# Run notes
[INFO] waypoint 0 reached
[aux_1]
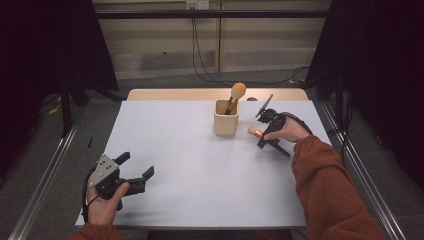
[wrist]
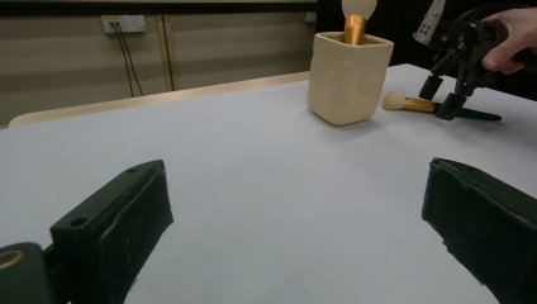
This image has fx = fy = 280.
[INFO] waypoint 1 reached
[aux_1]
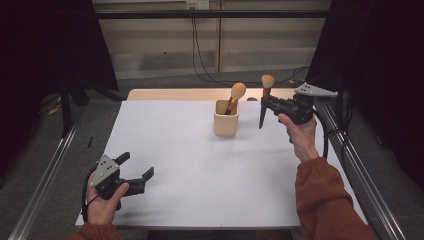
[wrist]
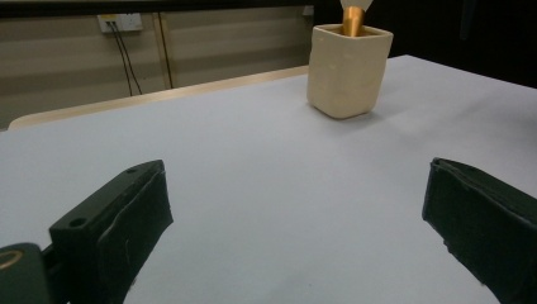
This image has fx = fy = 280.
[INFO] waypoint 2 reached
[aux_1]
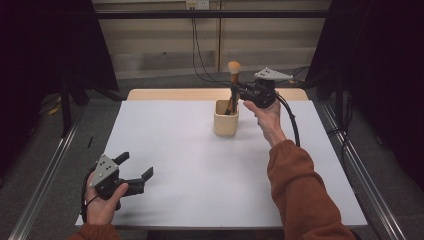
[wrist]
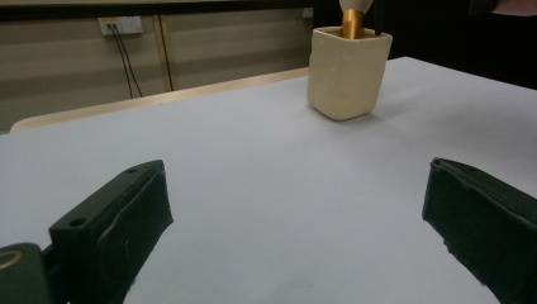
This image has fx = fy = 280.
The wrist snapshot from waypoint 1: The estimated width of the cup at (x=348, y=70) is 0.10 m.
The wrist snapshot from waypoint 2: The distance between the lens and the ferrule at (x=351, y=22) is 0.37 m.
